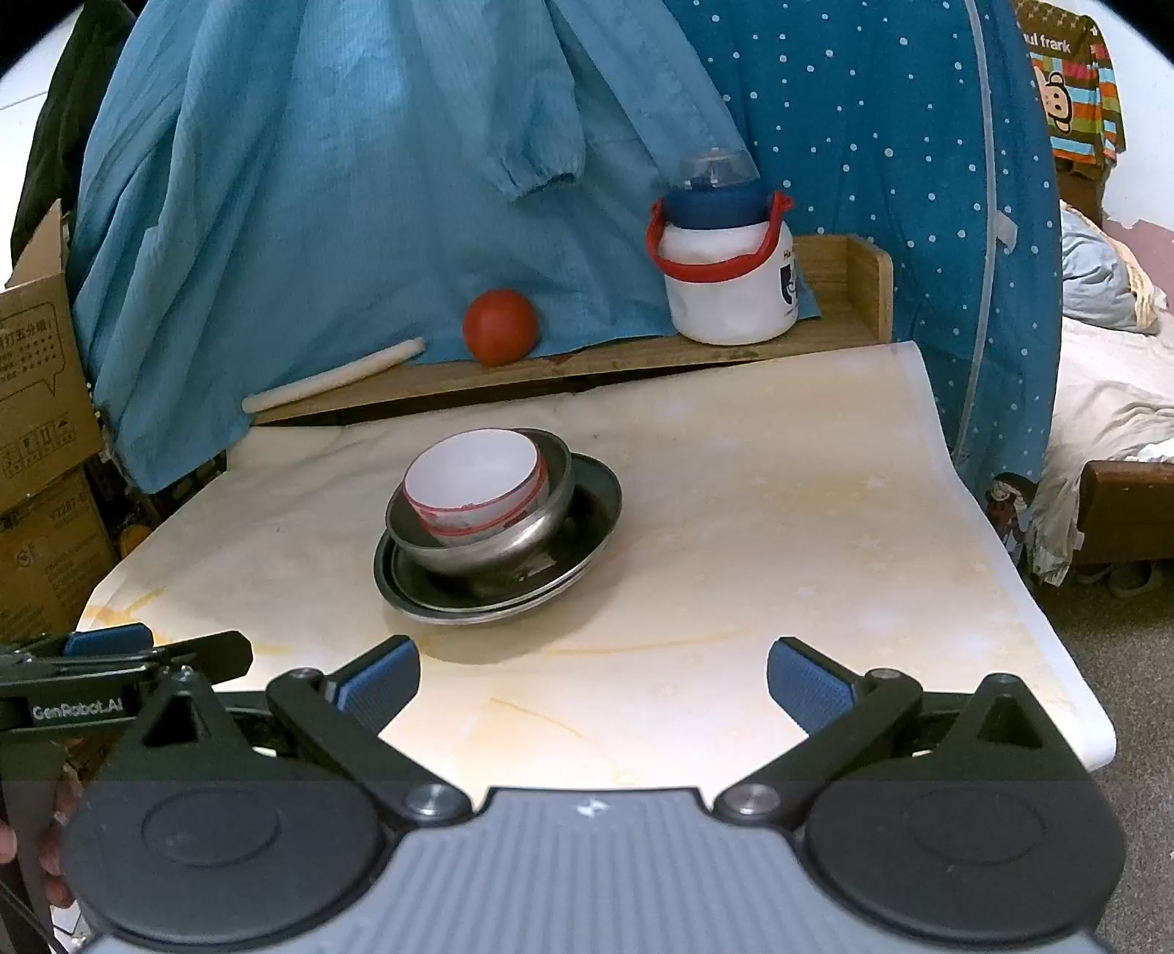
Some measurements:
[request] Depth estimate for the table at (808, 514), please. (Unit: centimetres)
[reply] approx. 34.4 centimetres
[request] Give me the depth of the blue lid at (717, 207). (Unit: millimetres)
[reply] approx. 349 millimetres
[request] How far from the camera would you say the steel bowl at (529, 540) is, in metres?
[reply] approx. 0.305 metres
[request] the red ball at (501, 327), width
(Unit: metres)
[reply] approx. 0.070 metres
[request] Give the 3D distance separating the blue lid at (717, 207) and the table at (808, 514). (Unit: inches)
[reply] approx. 9.2 inches
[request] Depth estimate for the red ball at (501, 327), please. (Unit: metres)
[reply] approx. 0.454 metres
